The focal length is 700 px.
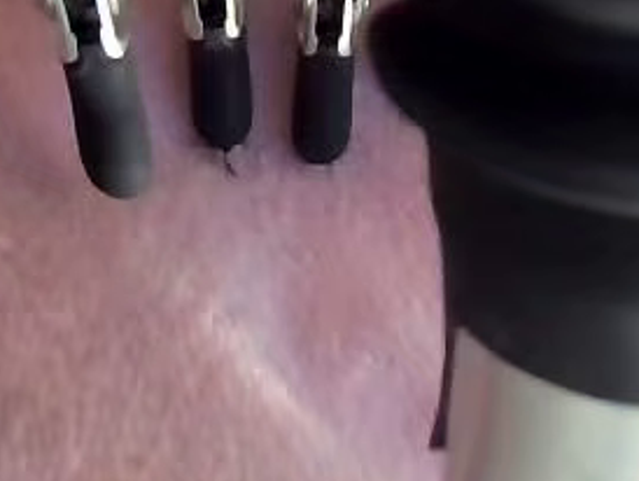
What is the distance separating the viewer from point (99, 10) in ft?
0.37

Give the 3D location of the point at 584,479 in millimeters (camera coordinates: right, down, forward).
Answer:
(20, 18, 58)

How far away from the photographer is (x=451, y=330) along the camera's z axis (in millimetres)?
73

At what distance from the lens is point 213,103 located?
14.4 cm

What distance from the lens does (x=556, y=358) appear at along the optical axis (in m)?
0.05

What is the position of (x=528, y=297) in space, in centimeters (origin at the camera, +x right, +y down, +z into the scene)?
(1.5, 0.4, 5.3)

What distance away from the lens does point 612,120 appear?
0.04m

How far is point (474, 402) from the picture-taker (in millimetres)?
66

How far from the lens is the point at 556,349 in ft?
0.18

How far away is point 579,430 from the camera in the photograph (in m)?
0.06

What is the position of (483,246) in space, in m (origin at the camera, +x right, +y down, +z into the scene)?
(0.012, 0.000, 0.054)

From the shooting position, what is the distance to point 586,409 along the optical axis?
0.178 feet
